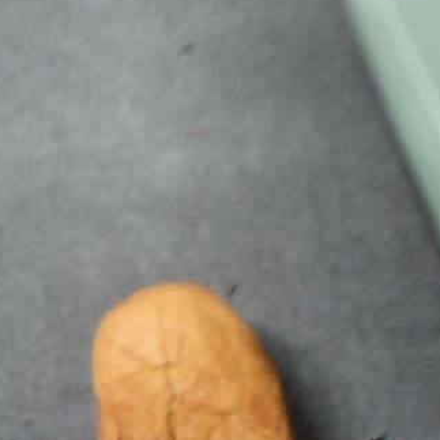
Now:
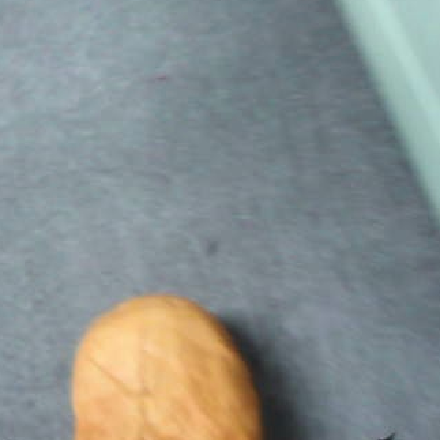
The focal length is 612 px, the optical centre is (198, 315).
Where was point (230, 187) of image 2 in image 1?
[254, 236]
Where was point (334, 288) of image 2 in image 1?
[348, 341]
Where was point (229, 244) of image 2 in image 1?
[248, 289]
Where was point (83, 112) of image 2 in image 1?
[119, 154]
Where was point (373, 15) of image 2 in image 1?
[409, 85]
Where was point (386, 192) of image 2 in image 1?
[403, 258]
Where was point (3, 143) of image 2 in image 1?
[38, 173]
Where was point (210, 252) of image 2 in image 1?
[228, 295]
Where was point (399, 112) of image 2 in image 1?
[426, 176]
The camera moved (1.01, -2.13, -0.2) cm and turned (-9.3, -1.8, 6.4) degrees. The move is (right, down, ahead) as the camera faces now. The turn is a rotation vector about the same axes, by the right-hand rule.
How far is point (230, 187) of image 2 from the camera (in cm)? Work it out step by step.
In image 1: (254, 236)
Lens distortion: small
With the camera's turn undone = (254, 236) rotated by (9.3, 1.8, -6.4) degrees = (261, 124)
Parallax in y = 124 - 187 = -63 px
Pixels from centre = 124 - 315 = -191 px
Depth = (focal length · move down - pixels from centre · move ahead) / parallax = (612 · (-2.13) - (-191) · (-0.2)) / (-63) = (-1303.56 - 38.2) / (-63) = -1341.76 / (-63) = 21.3 cm
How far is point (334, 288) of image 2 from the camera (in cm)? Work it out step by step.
In image 1: (348, 341)
Lens distortion: small
With the camera's turn undone = (348, 341) rotated by (9.3, 1.8, -6.4) degrees = (366, 223)
Parallax in y = 223 - 288 = -65 px
Pixels from centre = 223 - 315 = -92 px
Depth = (focal length · move down - pixels from centre · move ahead) / parallax = (612 · (-2.13) - (-92) · (-0.2)) / (-65) = (-1303.56 - 18.4) / (-65) = -1321.96 / (-65) = 20.3 cm
